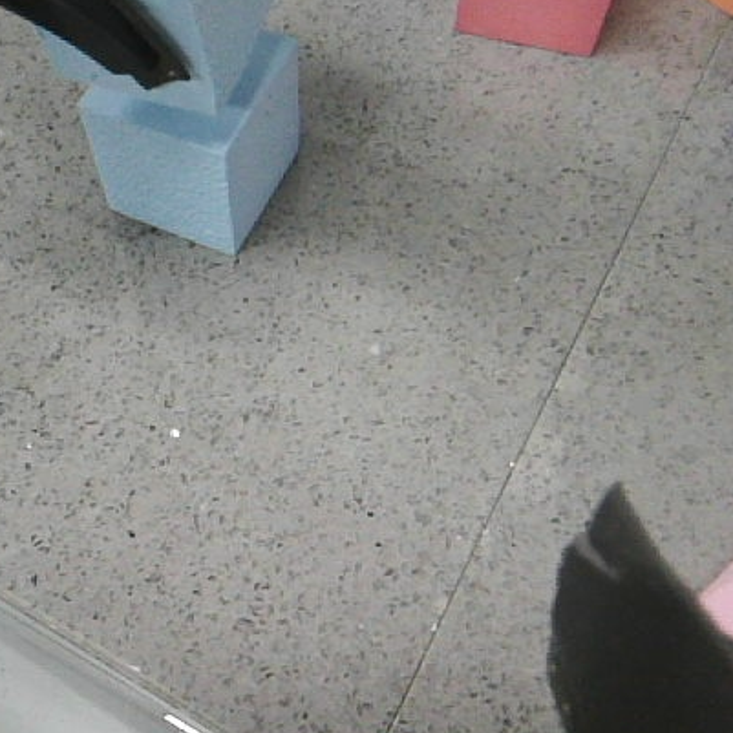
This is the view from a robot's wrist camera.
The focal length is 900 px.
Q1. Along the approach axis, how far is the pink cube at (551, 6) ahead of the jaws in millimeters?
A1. 308 millimeters

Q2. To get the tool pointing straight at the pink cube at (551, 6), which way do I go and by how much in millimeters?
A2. right 126 millimeters / up 84 millimeters

